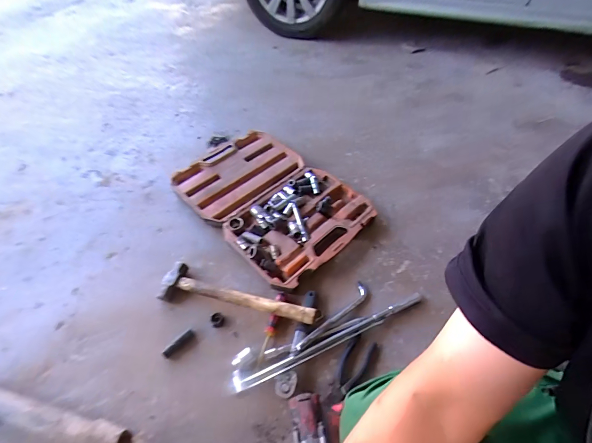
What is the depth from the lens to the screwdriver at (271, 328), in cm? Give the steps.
Opposite edges: (281, 292), (258, 364)
Actual size parallel to the image plane ≈ 17.9 cm
Size in the image = √((281 − 258)² + (364 − 292)²) = 76 px
Focal length ≈ 310 px
Depth = focal length × actual size ÷ size in the image = 310 × 17.9 ÷ 76 = 73.0 cm
